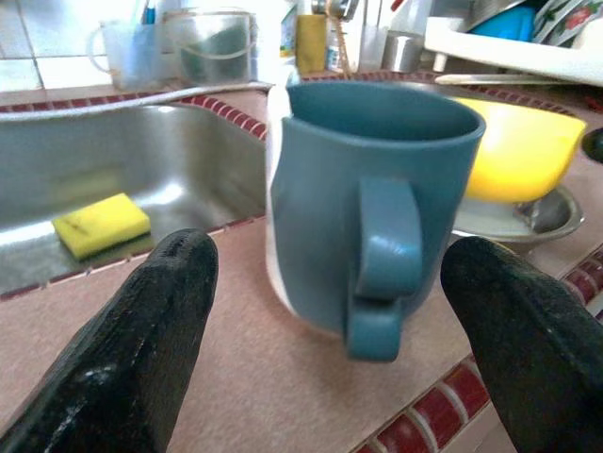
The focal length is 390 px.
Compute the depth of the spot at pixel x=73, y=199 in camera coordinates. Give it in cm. Approximately 47.2 centimeters.
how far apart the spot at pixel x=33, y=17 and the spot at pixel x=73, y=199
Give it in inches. Approximately 8.5 inches.
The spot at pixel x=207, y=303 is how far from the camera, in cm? Approximately 9.4 centimeters.
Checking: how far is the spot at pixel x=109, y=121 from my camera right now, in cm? Approximately 45.7 centimeters.
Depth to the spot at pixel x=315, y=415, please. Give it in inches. Approximately 5.4 inches.
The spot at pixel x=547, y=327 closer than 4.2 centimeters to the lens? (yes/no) No.
